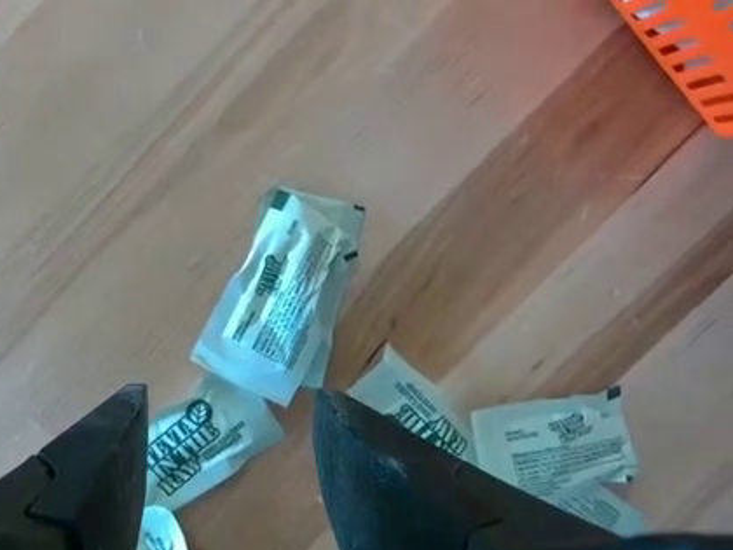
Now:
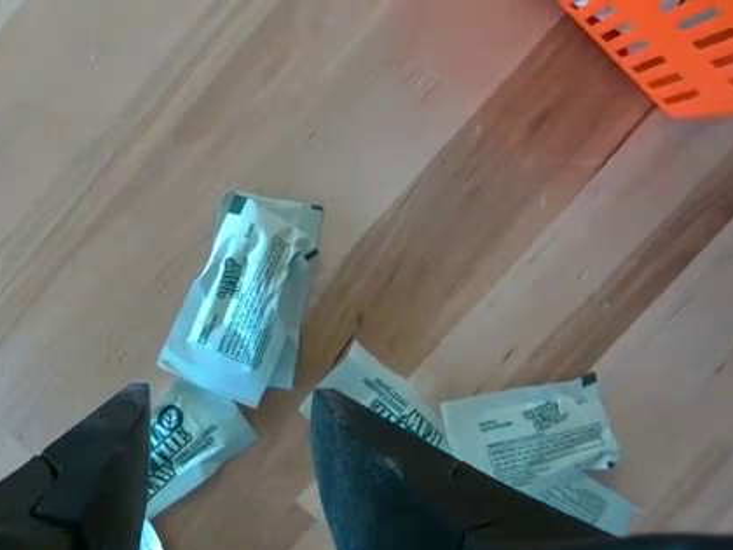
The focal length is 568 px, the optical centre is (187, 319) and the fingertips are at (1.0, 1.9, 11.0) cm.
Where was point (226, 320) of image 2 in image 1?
[263, 318]
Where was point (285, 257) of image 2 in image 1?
[326, 257]
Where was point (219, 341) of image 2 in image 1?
[254, 338]
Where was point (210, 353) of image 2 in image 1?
[244, 350]
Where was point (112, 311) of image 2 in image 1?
[146, 301]
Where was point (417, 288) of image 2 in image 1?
[453, 295]
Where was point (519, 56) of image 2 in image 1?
[572, 65]
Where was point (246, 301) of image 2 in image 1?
[285, 299]
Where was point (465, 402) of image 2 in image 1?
[493, 411]
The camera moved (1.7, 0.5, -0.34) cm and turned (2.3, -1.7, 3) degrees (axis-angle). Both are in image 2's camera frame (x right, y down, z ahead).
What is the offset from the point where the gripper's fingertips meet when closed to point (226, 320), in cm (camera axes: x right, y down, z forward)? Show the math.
Same point in image 1: (263, 318)
Lens distortion: small
With the camera's turn undone = (263, 318) rotated by (-2.3, 1.7, -3) degrees = (281, 336)
Disparity in x = 281 - 226 = 55 px
Pixels from centre = 281 - 187 = 94 px
Depth = (focal length * move right - pixels from centre * move ahead) / disparity = (568 * 1.7 - 94 * (-0.34)) / 55 = (965.6 - (-31.96)) / 55 = 997.56 / 55 = 18.1 cm
Right of the camera = (x - centre x) * depth / focal length = (226 - 187) * 18.1 / 568 = 1.2 cm
Down from the camera = (y - centre y) * depth / focal length = (320 - 319) * 18.1 / 568 = 0.0 cm
Offset = (right, down, depth) - fingertips = (1.2, 0.0, 18.1) - (1.0, 1.9, 11.0) = (0.2, -1.9, 7.1) cm
Between the fingers? no
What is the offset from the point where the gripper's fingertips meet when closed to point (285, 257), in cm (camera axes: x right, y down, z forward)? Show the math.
Same point in image 1: (326, 257)
Lens distortion: small
With the camera's turn undone = (326, 257) rotated by (-2.3, 1.7, -3) degrees = (341, 272)
Disparity in x = 341 - 285 = 56 px
Pixels from centre = 341 - 187 = 154 px
Depth = (focal length * move right - pixels from centre * move ahead) / disparity = (568 * 1.7 - 154 * (-0.34)) / 56 = (965.6 - (-52.36)) / 56 = 1017.96 / 56 = 18.2 cm
Right of the camera = (x - centre x) * depth / focal length = (285 - 187) * 18.2 / 568 = 3.1 cm
Down from the camera = (y - centre y) * depth / focal length = (257 - 319) * 18.2 / 568 = -2.0 cm
Offset = (right, down, depth) - fingertips = (3.1, -2.0, 18.2) - (1.0, 1.9, 11.0) = (2.1, -3.9, 7.2) cm
Between the fingers? no
